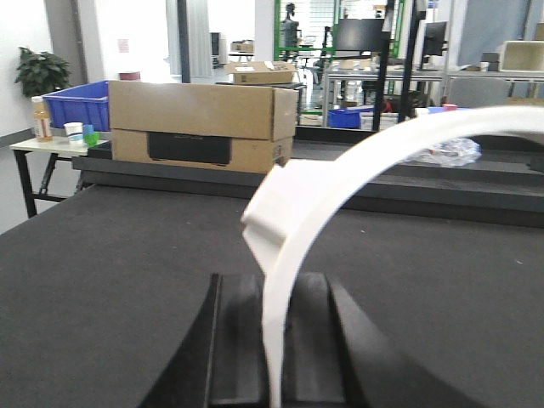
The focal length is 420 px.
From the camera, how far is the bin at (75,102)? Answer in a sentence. Measured from the camera, the bin at (75,102) is 183.8 cm away.
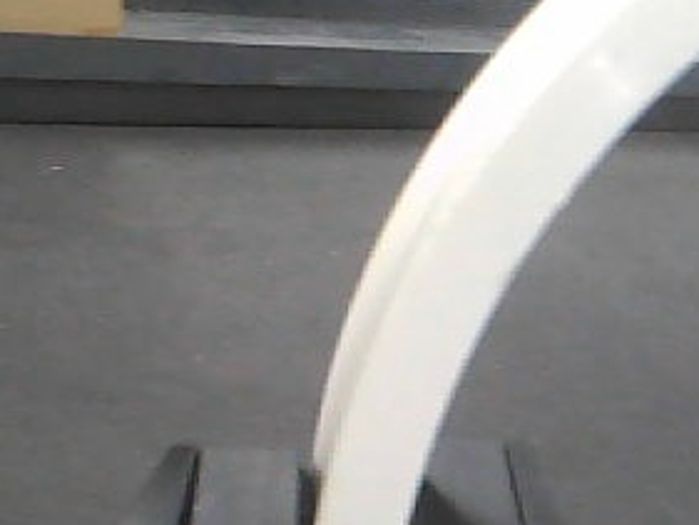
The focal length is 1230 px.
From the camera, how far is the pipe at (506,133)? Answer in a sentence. Measured from the camera, the pipe at (506,133) is 9.6 cm away.
